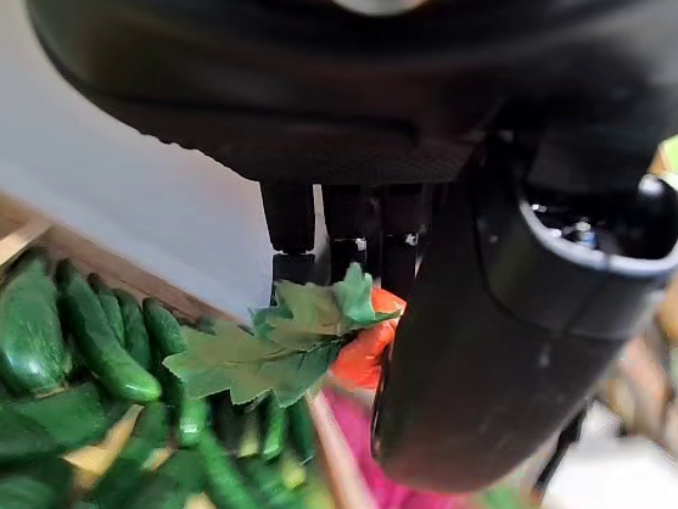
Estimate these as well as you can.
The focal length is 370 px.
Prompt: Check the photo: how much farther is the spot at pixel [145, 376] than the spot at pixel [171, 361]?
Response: About 181 millimetres.

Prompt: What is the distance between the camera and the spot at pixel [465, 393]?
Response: About 64 millimetres.

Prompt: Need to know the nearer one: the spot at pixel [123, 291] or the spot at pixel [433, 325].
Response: The spot at pixel [433, 325].

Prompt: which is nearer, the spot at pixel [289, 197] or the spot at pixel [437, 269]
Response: The spot at pixel [437, 269].

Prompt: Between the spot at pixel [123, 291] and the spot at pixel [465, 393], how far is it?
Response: About 529 millimetres.

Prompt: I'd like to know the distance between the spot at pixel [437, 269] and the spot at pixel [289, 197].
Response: About 77 millimetres.

